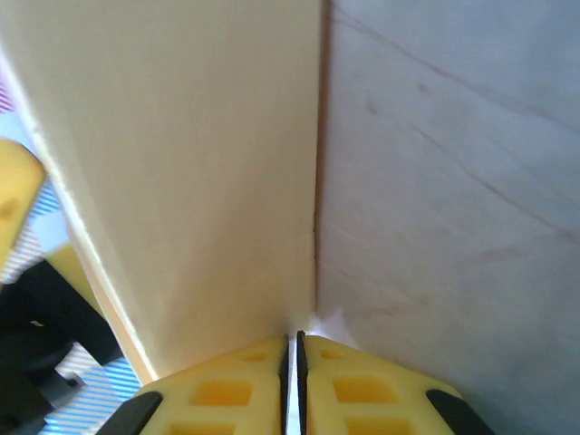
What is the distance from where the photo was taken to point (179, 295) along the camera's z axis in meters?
0.078

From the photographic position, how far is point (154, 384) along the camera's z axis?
0.064 metres

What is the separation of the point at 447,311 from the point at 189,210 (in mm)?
51

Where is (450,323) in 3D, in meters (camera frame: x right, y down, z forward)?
(0.029, 0.019, 0.063)

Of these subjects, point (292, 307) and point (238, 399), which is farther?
point (292, 307)

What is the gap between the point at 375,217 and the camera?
0.067m

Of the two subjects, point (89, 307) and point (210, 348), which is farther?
point (89, 307)

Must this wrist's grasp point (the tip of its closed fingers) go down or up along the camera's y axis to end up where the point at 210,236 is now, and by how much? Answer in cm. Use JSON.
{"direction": "up", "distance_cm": 3.1}

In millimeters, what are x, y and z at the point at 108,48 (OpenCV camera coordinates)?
(-26, -25, 52)

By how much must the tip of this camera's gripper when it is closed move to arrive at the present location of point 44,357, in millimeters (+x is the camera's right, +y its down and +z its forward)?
(-105, 24, 58)

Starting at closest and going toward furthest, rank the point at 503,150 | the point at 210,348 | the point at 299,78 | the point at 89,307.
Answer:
1. the point at 503,150
2. the point at 299,78
3. the point at 210,348
4. the point at 89,307

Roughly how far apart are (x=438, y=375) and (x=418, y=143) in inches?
1.85

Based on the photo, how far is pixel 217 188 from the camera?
70mm

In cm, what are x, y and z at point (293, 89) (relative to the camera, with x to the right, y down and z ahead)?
(0.1, -2.4, 6.6)

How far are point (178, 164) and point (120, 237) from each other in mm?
18

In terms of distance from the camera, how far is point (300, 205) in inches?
3.14

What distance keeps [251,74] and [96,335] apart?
15.3 centimetres

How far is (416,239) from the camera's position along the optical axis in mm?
61

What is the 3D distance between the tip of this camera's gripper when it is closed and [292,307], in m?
0.012

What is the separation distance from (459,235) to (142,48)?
5.6 cm

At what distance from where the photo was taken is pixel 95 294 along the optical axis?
0.534ft

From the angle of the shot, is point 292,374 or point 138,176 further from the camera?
point 292,374

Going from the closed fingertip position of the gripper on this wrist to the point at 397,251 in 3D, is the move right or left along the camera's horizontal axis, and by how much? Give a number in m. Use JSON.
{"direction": "right", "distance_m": 0.019}

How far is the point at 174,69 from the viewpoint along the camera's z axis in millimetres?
57

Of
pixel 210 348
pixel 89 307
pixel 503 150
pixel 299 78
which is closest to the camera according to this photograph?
pixel 503 150

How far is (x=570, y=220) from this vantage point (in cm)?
4.2
